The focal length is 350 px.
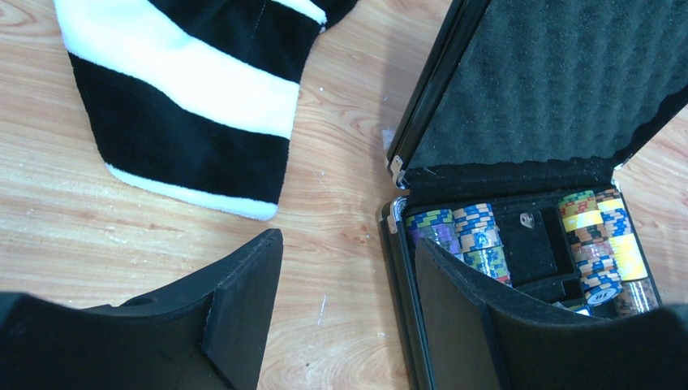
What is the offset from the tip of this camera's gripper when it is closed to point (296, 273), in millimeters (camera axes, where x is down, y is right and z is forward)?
(37, -39, 109)

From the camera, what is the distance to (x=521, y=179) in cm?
31.9

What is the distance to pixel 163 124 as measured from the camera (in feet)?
0.747

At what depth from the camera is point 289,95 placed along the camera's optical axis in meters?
0.285

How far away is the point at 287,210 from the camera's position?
0.268 m

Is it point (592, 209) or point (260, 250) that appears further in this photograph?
point (592, 209)

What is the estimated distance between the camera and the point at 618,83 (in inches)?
11.36

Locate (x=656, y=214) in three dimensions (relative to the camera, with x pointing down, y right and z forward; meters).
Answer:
(0.021, 0.416, 0.469)

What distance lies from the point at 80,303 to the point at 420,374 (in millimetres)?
226

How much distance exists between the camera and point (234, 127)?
260 millimetres

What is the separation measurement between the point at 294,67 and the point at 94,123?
0.149m

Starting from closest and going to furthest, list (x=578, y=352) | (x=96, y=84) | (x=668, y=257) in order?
(x=578, y=352), (x=96, y=84), (x=668, y=257)

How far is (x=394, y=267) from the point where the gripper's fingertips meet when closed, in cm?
13.2

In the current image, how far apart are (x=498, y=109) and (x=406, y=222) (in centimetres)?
11.0

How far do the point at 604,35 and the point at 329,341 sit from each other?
0.291 m

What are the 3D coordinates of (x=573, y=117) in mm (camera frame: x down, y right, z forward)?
(-71, 196, 305)

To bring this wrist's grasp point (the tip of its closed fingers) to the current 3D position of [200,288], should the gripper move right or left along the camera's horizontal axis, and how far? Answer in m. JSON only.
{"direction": "left", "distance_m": 0.036}

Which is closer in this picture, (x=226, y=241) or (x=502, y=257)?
(x=226, y=241)

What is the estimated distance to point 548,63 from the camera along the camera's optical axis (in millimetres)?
244

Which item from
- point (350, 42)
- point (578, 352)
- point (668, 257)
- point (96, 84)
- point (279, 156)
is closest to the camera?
point (578, 352)

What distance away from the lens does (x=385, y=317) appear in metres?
0.278

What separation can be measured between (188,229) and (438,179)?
189 mm

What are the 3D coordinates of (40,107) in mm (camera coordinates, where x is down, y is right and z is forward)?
(-58, -198, 221)

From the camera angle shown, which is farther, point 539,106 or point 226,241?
point 539,106

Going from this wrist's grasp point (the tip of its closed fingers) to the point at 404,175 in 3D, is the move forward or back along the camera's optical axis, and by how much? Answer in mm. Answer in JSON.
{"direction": "forward", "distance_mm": 108}

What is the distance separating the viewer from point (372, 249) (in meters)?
0.288

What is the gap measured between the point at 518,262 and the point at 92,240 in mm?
347
